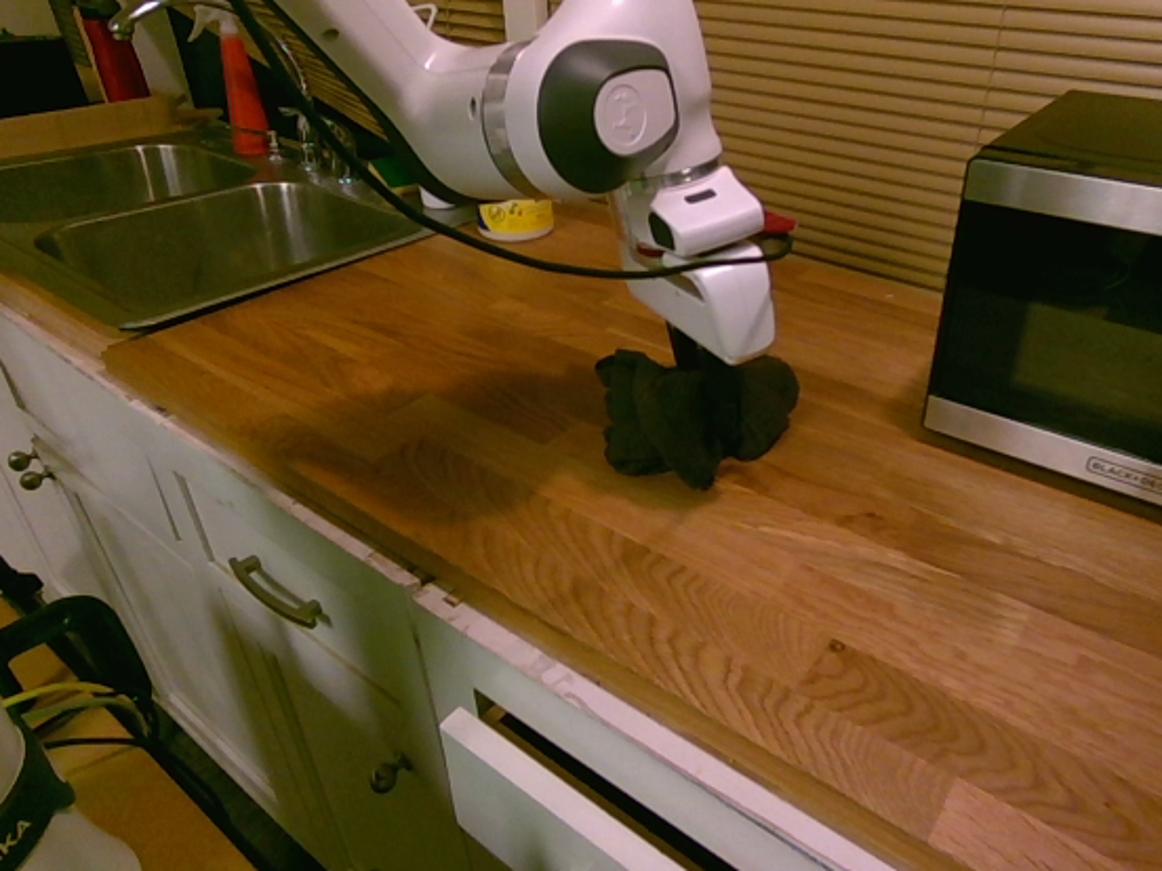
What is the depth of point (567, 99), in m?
0.45
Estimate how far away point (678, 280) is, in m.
0.60
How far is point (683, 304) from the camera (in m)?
0.60
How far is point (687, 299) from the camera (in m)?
0.59
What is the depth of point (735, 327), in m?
0.54
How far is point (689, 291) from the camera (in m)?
0.58
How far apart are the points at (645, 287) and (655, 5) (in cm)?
22.4
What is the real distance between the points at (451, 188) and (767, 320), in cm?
22.2
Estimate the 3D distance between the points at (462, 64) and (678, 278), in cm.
20.0
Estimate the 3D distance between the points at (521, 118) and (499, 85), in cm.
2.7
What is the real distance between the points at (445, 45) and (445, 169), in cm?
7.9
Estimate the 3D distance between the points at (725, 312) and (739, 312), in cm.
1.0
